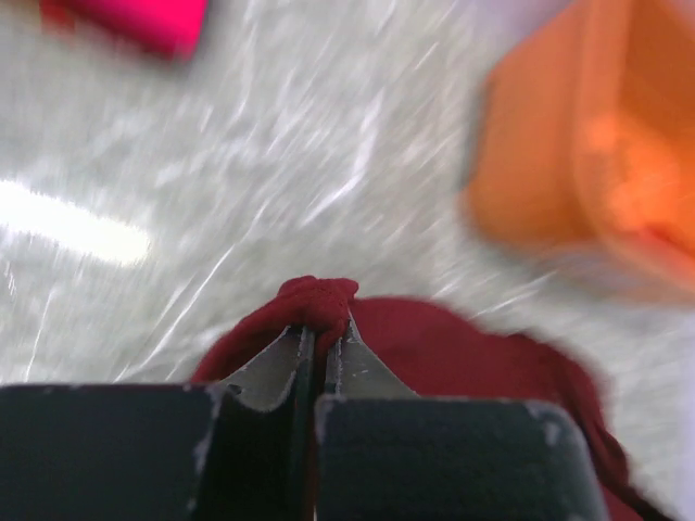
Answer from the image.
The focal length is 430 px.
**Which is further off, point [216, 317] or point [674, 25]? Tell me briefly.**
That's point [674, 25].

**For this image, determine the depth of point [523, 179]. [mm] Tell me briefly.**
382 mm.

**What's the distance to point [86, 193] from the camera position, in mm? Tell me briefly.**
Looks like 304 mm.

